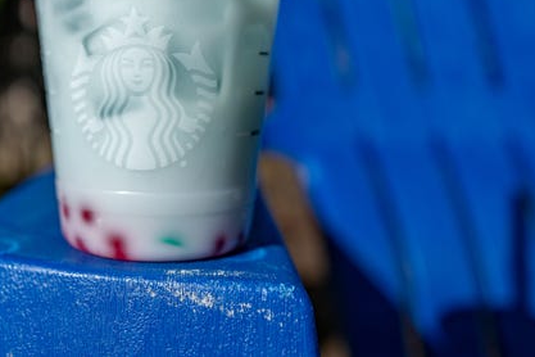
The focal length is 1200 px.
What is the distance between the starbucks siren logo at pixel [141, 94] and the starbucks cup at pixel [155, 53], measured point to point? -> The starbucks cup at pixel [155, 53] lies at a distance from the starbucks siren logo at pixel [141, 94] of about 0.5 inches.
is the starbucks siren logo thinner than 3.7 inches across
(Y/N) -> Y
